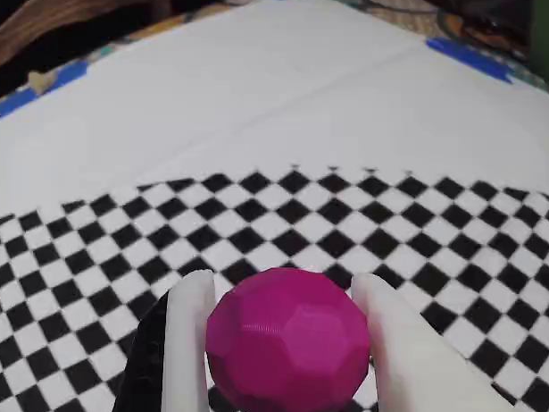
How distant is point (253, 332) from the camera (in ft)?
0.29

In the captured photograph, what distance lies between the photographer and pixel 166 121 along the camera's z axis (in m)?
0.42

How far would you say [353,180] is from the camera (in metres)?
0.35

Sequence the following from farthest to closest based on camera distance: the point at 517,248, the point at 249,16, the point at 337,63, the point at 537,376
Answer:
the point at 249,16
the point at 337,63
the point at 517,248
the point at 537,376

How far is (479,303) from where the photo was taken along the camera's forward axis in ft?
0.86

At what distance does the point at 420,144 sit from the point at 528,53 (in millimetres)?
238

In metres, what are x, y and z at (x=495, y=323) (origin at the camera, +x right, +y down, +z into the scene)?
(0.127, 0.068, 0.252)

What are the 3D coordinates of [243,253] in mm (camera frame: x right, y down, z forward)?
(-20, 29, 305)

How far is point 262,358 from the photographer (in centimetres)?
8.8

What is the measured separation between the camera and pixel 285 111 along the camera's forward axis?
16.55 inches

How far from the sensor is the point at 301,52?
0.51 metres

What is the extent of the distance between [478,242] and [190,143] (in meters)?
0.24

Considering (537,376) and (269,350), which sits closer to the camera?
(269,350)

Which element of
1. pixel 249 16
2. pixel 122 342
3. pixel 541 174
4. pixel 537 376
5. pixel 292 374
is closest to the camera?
pixel 292 374

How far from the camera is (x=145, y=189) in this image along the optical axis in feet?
1.17

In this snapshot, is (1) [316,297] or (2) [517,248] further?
(2) [517,248]

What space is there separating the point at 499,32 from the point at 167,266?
20.22 inches

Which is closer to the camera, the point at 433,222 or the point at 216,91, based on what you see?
the point at 433,222

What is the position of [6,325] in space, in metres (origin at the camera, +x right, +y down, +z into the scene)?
(-0.177, 0.077, 0.261)

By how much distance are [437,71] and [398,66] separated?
0.04 m

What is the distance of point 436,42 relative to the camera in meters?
0.53

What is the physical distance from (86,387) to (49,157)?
235mm

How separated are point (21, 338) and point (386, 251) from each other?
241mm
